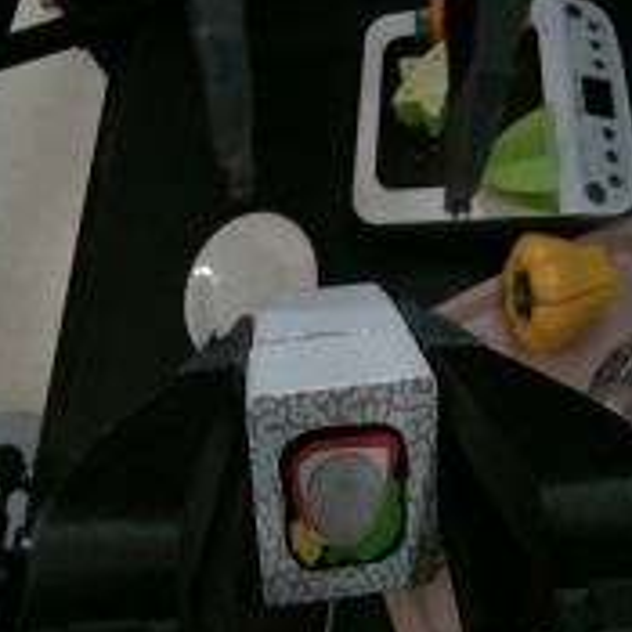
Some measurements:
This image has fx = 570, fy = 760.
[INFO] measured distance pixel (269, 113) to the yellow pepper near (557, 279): 0.27 m
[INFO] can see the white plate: yes
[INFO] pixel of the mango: mango not found
